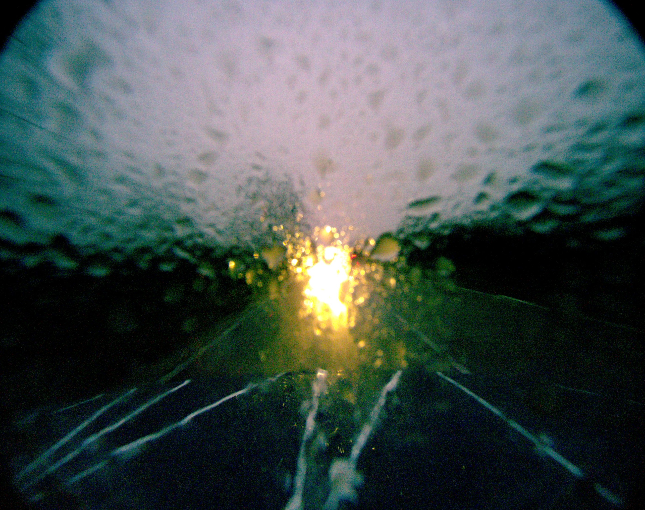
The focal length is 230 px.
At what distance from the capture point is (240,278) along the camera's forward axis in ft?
49.3

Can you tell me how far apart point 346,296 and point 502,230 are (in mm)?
10851

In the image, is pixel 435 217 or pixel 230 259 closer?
pixel 230 259

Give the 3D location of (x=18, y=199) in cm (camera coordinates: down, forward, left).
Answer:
(-131, 514, 693)

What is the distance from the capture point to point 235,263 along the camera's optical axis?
14.2m

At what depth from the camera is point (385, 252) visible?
130 ft

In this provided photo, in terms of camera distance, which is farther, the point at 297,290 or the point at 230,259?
the point at 230,259

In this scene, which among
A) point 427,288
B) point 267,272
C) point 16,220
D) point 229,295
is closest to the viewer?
point 16,220

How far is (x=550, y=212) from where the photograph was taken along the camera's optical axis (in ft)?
40.2

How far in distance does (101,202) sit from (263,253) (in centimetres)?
1677

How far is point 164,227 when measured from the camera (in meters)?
9.80

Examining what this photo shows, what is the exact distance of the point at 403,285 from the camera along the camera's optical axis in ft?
37.6

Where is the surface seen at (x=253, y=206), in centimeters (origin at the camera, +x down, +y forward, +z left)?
(-502, 2241, 692)

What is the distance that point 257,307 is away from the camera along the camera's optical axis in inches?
310

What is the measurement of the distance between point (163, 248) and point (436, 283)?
1286cm

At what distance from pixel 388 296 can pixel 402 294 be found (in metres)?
0.60

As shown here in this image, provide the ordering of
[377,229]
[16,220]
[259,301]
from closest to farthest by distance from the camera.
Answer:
1. [377,229]
2. [16,220]
3. [259,301]

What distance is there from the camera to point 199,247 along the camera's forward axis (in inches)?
450

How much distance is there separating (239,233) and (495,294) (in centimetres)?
1608

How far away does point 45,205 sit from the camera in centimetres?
515

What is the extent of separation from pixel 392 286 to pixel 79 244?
12013 mm

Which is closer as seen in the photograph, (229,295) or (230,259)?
(229,295)

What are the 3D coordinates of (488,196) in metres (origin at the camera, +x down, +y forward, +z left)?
(-4.25, 15.75, -11.45)
